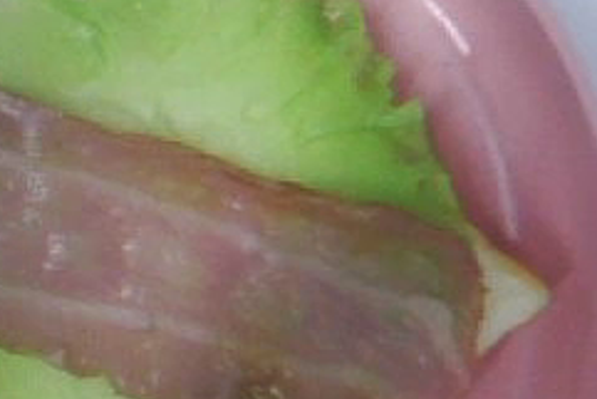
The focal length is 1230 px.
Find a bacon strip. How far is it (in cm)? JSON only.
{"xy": [256, 303], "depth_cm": 22.0}
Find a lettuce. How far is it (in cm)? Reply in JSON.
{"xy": [236, 53], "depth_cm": 23.1}
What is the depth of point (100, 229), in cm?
21.7
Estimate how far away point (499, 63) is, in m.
0.252
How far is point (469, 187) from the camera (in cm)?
25.6
